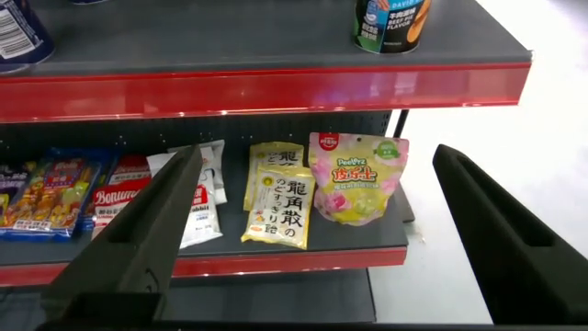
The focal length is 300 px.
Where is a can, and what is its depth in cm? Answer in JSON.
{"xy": [390, 19], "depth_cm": 27.0}
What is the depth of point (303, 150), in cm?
78.4
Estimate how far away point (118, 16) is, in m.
0.351
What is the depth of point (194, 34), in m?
0.322
